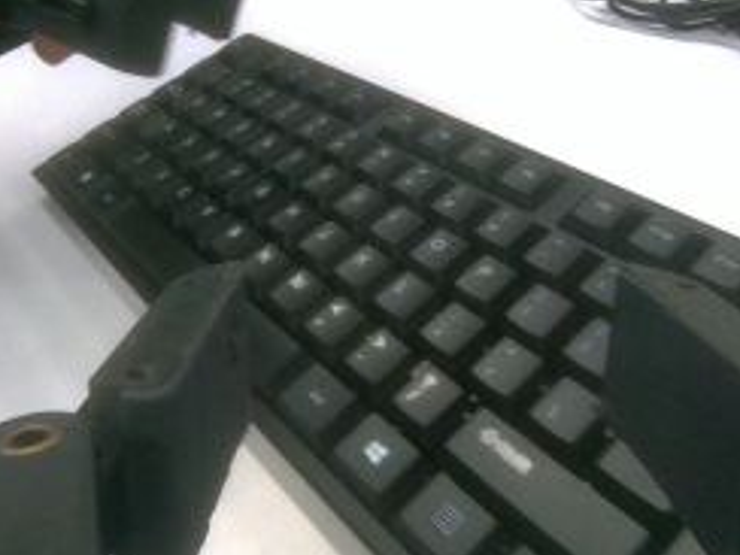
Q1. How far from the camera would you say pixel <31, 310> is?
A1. Around 25.4 centimetres.

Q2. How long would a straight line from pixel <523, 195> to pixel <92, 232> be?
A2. Around 16.3 centimetres.

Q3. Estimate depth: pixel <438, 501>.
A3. Around 14.9 centimetres.

